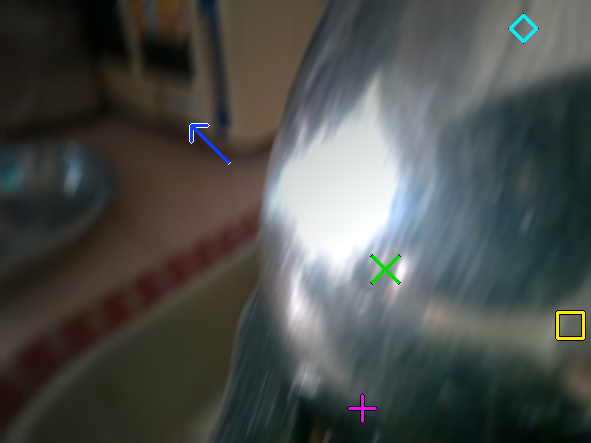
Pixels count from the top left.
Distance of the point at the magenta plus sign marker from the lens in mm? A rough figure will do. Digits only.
69
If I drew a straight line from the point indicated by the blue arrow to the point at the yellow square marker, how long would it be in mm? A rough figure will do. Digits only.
322
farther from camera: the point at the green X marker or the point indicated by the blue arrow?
point indicated by the blue arrow
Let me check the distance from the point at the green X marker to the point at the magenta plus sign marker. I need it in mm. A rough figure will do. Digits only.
27
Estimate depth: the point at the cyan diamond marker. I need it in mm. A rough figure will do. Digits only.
54
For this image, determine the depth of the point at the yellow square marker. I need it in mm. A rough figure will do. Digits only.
53
